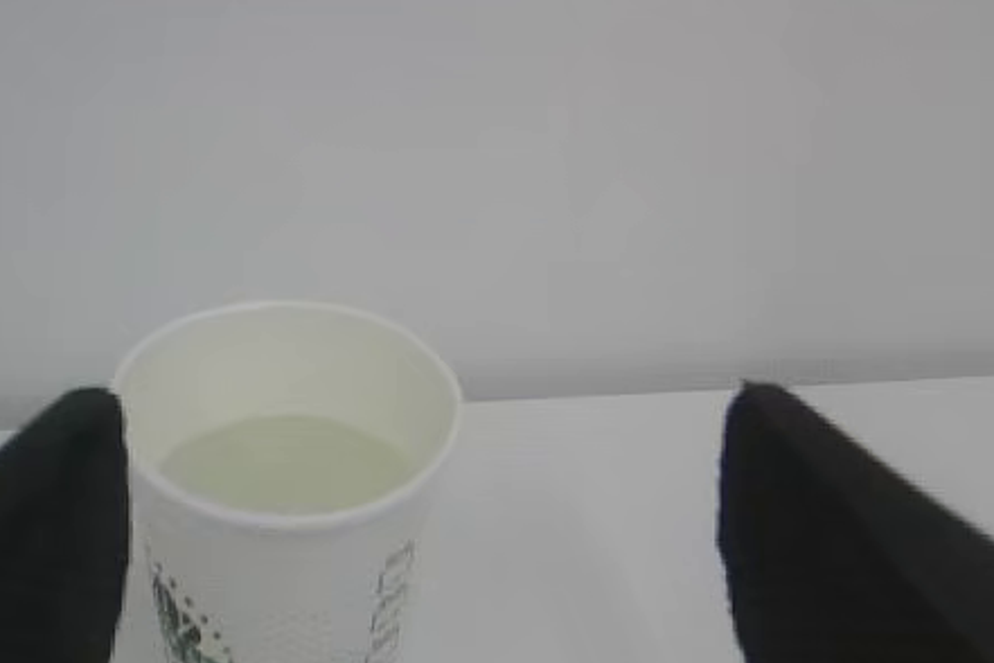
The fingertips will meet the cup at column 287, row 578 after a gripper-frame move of 0.027 m left, 0.091 m down and 0.088 m forward.
